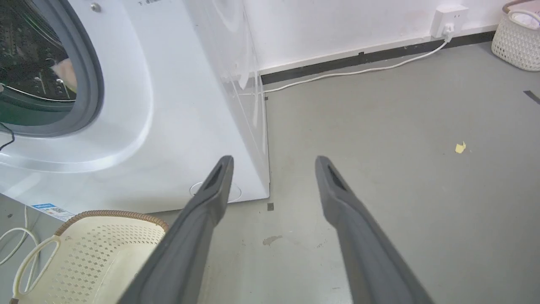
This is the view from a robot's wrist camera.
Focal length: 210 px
Depth estimate for pixel (443, 122), please. Measure in inches. A rough figure will do.

23 inches

Based on this photo, what's the distance between pixel (109, 153) and pixel (264, 19) (inches)? A rough figure will do.

24 inches

camera to pixel (62, 65) distance pls
Measure in inches. A rough figure will do.

13 inches

From this vantage point, how far off is pixel (440, 103) (inches)? A rough figure will do.

24 inches

Is the gap between the camera and pixel (109, 153) smaller than 30 inches?

Yes

Checking: how far is pixel (264, 19) from my camera right now (inches)? A rough figure will do.

27 inches

